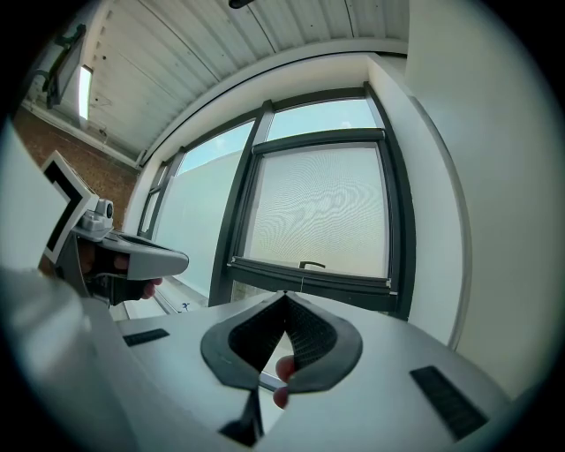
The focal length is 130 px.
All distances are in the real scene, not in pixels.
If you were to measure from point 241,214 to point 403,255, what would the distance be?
829 mm

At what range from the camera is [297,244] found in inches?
26.95

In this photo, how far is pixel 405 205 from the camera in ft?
1.415

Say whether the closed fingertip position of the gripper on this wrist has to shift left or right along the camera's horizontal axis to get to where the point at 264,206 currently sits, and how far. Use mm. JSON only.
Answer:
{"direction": "left", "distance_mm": 121}

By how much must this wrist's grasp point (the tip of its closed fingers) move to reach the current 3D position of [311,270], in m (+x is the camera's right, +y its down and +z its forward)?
(0.126, 0.149, 0.475)

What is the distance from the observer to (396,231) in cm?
44.8

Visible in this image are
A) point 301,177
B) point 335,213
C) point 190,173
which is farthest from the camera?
point 190,173

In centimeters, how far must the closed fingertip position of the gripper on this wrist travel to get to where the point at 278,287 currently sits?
53.6

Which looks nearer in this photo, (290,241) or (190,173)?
(290,241)

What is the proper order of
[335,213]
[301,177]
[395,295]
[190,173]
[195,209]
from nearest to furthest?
[395,295] → [335,213] → [301,177] → [195,209] → [190,173]

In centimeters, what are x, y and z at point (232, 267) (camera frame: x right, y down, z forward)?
(-29.6, 23.7, 70.9)

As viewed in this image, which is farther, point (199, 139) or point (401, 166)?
point (199, 139)

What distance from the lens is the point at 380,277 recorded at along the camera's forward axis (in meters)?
0.455

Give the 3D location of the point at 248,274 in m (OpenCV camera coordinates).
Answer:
(-0.190, 0.252, 0.663)

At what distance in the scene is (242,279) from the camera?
67.1 cm

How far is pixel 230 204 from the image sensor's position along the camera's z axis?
776mm

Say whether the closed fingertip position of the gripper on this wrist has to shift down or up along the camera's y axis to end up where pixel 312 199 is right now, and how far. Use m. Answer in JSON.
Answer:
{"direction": "up", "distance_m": 0.202}

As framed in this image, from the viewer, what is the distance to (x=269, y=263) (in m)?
0.671

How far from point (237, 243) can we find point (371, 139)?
0.964 m

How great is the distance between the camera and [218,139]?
135.8 cm

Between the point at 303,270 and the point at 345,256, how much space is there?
0.208m

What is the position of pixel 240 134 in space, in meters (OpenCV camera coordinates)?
(-0.456, -0.943, 1.179)

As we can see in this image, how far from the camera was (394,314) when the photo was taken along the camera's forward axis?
381 mm

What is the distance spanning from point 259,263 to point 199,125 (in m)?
1.924

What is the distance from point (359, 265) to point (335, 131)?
73.5 cm

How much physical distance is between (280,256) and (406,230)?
0.592 m

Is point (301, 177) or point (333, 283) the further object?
point (301, 177)
